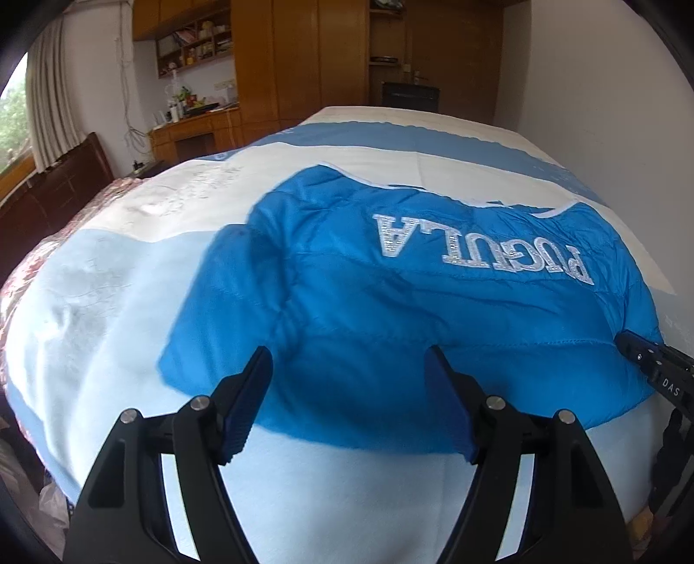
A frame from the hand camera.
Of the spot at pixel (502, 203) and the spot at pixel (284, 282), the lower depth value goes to the spot at pixel (284, 282).
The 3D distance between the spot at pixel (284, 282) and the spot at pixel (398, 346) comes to 3 inches.
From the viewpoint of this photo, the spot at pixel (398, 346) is 5 inches away.
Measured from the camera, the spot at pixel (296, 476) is 5 inches away.
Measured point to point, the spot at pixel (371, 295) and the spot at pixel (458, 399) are 4 inches apart.
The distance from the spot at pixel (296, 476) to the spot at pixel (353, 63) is 89 inches.
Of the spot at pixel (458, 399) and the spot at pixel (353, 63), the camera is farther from the spot at pixel (353, 63).
